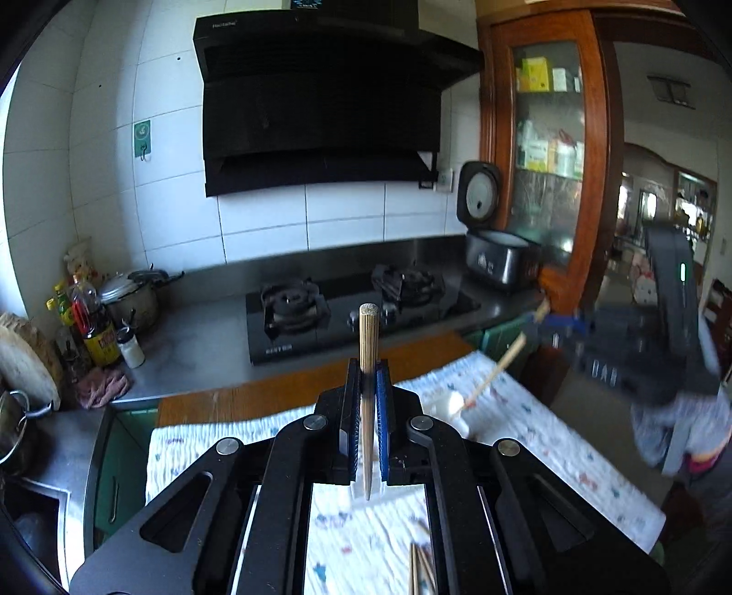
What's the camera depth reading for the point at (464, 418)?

0.488 m

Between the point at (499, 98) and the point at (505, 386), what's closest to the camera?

the point at (505, 386)

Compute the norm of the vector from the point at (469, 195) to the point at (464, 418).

0.902 m

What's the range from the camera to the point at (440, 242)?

1.291 m

